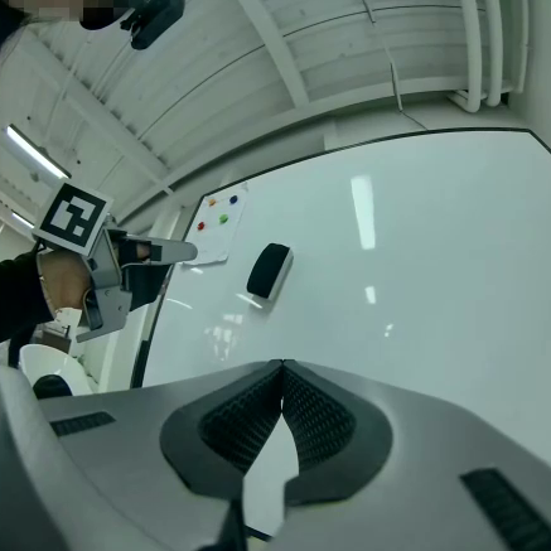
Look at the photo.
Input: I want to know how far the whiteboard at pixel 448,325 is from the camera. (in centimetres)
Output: Roughly 21.1 cm
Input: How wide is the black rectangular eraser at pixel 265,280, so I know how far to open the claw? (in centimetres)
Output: Roughly 6.4 cm
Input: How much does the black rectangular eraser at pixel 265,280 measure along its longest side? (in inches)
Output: Roughly 4.3 in
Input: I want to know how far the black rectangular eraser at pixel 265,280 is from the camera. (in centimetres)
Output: Roughly 35.0 cm
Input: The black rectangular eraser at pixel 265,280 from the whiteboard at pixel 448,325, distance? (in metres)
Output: Roughly 0.304 m
